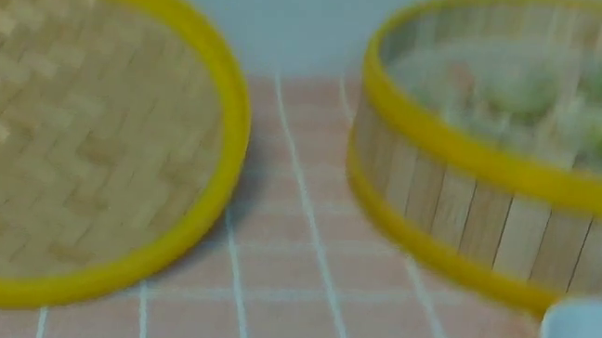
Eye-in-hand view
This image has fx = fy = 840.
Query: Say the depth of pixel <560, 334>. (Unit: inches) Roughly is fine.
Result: 15
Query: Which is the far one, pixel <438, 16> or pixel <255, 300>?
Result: pixel <438, 16>
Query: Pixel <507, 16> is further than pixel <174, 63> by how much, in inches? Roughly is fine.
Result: 3
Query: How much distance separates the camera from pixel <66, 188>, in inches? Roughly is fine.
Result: 18
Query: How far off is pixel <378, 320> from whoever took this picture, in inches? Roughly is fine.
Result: 16
